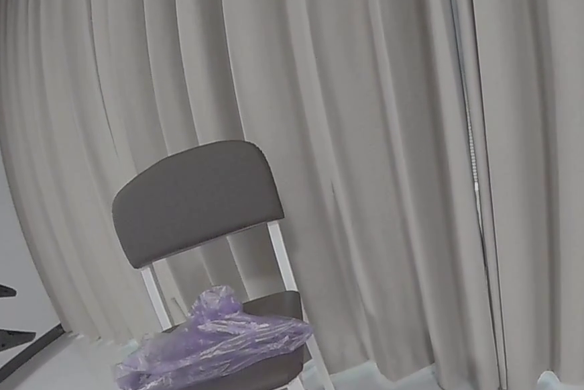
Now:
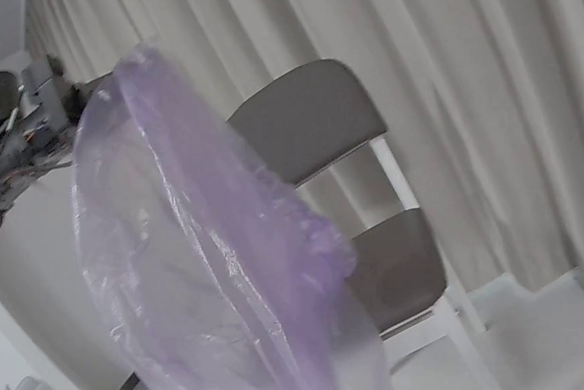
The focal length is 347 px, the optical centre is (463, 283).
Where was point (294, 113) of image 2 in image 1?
[206, 181]
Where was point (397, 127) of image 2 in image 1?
[294, 211]
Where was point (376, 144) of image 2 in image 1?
[271, 226]
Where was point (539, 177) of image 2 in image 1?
[409, 280]
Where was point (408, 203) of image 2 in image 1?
[289, 284]
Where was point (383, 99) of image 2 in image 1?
[286, 186]
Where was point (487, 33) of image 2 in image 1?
[387, 151]
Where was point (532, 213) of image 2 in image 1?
[399, 310]
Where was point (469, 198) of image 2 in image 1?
[346, 287]
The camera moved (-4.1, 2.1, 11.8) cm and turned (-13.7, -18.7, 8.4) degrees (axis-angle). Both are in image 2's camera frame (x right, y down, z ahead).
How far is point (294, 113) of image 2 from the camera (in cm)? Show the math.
In image 1: (206, 181)
Lens distortion: too large to triangulate
Estimated depth: about 62.1 cm
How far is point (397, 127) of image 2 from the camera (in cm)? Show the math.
In image 1: (294, 211)
Lens distortion: too large to triangulate
Estimated depth: about 85.4 cm
